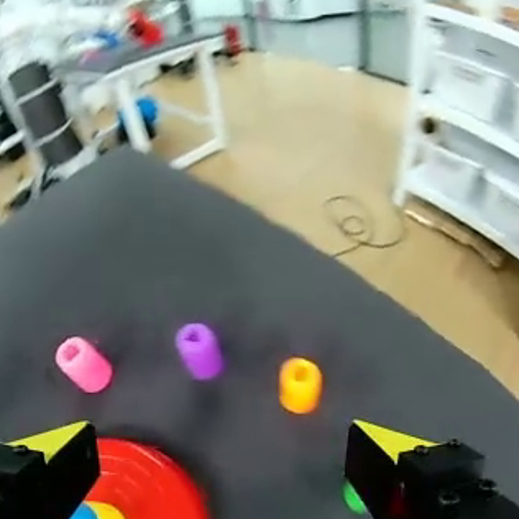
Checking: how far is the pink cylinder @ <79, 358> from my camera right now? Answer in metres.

0.301m.

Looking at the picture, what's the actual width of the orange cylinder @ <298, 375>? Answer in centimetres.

3.4cm.

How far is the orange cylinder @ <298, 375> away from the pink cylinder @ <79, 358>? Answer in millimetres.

198mm.

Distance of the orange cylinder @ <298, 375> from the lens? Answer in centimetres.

27.8cm.

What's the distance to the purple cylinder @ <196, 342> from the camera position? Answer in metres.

0.303m.

